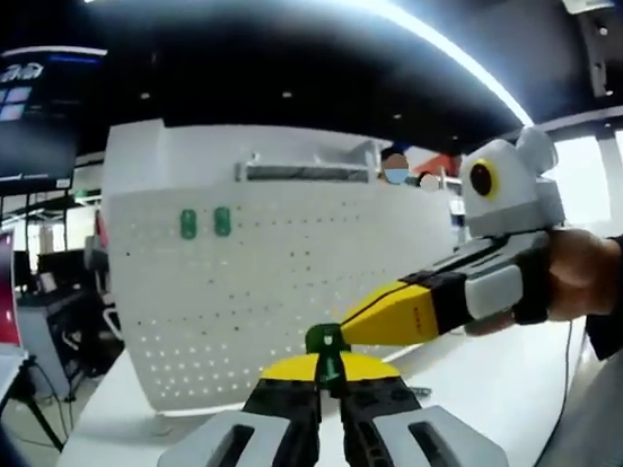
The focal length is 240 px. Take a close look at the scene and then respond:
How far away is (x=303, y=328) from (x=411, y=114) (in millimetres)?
3478

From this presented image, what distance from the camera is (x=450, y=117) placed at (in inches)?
117.10

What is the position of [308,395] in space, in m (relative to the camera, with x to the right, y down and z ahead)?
(-0.002, 0.053, 0.066)

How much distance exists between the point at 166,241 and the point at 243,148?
2.695 m

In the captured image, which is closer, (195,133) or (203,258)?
(203,258)

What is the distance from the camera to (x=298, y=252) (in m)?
0.380

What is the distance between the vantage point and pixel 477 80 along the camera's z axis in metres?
2.105

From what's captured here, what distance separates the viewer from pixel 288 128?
9.793ft

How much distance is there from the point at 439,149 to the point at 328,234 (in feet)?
15.118

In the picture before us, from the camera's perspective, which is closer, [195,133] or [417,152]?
[195,133]

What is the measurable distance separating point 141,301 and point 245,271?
0.173 meters

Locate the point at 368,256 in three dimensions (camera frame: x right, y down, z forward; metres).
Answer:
(0.105, 0.043, 0.433)

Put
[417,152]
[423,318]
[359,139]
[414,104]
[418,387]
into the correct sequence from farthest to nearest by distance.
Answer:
[417,152], [359,139], [414,104], [418,387], [423,318]

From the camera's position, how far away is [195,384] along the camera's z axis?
298 millimetres

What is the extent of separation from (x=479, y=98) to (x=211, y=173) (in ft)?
12.558

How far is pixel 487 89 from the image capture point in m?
2.236

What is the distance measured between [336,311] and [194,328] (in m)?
0.239

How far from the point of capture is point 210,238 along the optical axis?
32.8cm

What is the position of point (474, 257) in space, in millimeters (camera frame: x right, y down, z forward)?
(107, 15, 131)

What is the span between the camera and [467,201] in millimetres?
152

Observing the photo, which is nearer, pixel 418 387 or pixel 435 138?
pixel 418 387

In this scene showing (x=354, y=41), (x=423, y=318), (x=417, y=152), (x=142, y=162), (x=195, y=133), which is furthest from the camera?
(x=417, y=152)

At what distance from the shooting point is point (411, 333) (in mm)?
99
